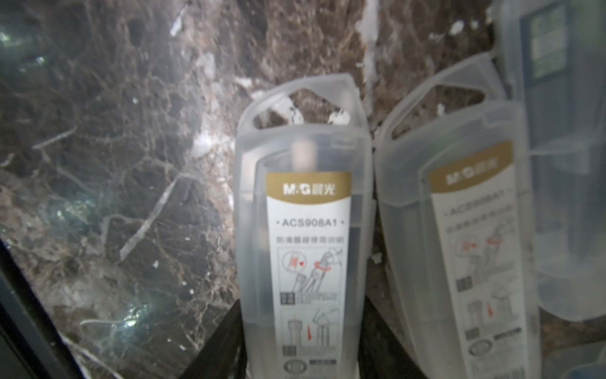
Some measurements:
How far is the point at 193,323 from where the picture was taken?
around 0.100 meters
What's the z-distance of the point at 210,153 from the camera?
around 0.077 meters
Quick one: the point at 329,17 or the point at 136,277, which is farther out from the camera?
the point at 136,277
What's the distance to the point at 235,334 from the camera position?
around 0.070 meters
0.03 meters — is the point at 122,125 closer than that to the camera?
no
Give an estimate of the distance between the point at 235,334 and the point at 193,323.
around 0.045 meters
